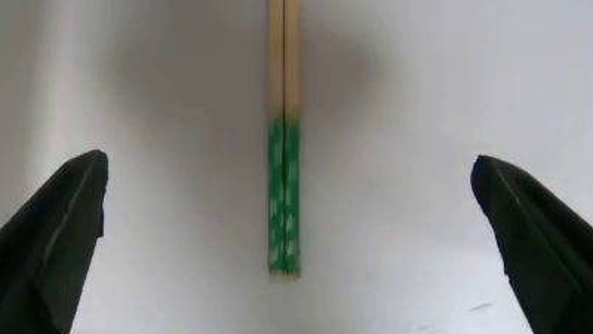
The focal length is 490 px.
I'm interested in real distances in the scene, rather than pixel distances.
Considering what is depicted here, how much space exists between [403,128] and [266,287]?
0.342 ft

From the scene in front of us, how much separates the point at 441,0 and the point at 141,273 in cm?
19.7

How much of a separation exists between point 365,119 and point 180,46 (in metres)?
0.098

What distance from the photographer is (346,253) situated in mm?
242

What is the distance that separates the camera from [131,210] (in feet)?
0.763

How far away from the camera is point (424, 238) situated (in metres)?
0.245

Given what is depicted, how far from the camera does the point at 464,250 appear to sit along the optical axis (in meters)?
0.245

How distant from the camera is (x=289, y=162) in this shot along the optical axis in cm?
23.4

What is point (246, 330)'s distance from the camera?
23.4cm

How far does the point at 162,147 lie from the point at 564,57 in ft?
0.660

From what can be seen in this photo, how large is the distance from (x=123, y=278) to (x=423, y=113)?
0.554ft

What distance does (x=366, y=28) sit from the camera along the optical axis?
0.244 m

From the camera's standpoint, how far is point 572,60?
24.8 centimetres

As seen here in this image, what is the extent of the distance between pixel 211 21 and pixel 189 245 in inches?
4.34

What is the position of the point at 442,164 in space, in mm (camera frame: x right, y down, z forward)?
(72, -1, 249)

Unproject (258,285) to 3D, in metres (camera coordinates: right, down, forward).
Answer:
(-0.019, 0.058, 0.236)

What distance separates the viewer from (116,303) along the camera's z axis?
230mm

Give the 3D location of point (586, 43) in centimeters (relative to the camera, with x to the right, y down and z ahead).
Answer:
(13.9, -5.9, 24.6)
